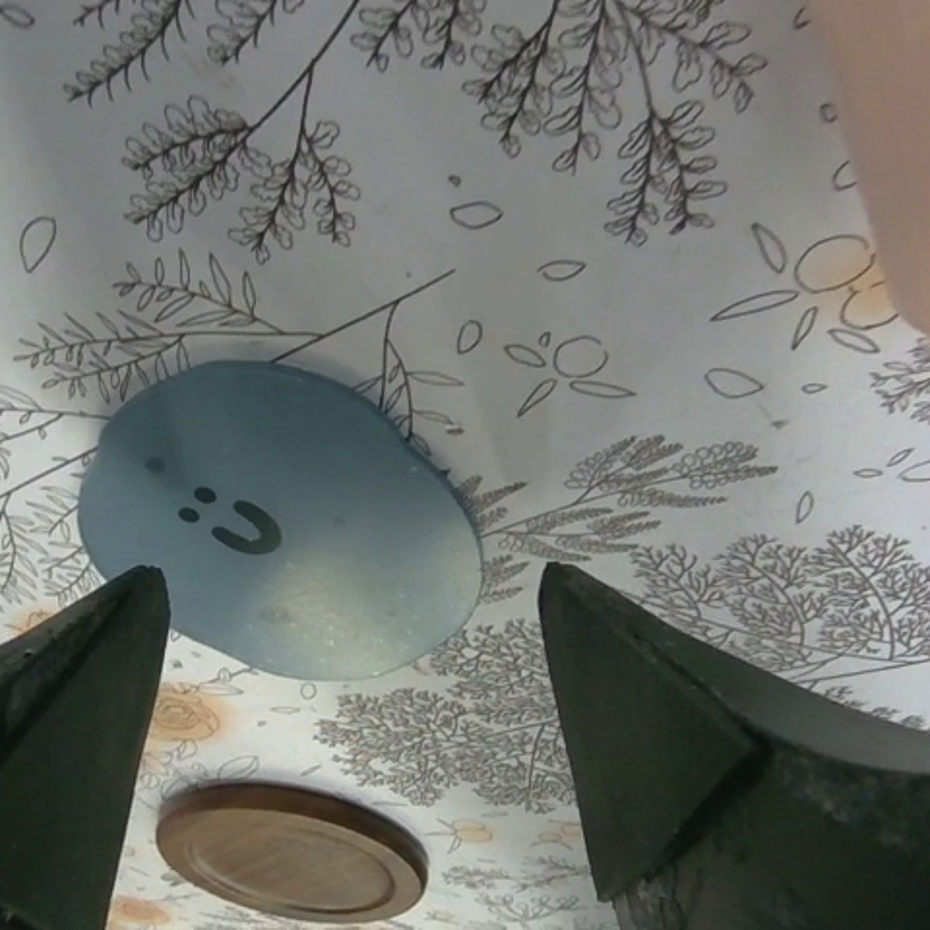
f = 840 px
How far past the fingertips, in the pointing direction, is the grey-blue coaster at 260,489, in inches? 0.8 in
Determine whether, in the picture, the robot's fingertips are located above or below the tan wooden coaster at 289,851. above
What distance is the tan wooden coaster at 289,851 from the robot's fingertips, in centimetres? 15.7 cm
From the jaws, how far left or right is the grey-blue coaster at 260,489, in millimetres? 18 mm to the left
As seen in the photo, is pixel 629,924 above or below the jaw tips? below
